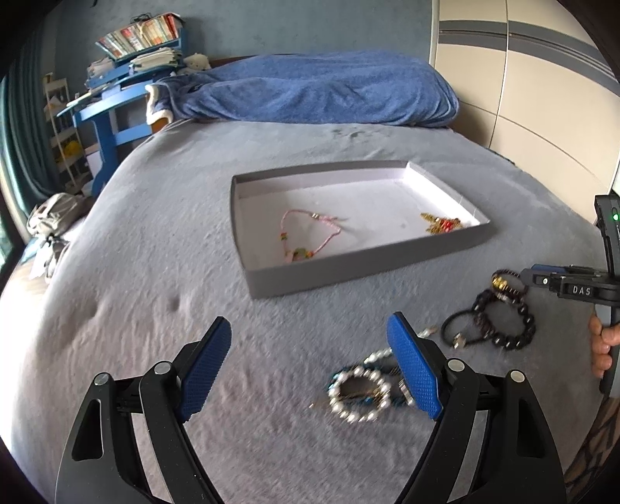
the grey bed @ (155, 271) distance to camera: 21.3 cm
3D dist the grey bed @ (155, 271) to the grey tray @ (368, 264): 21.4 cm
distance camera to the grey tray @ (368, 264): 20.4 cm
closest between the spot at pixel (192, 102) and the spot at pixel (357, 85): the spot at pixel (192, 102)
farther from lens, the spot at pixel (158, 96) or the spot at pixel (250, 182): the spot at pixel (158, 96)
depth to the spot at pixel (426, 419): 11.9 cm
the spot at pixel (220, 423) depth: 11.8 cm
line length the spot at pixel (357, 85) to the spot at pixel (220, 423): 115.4 cm
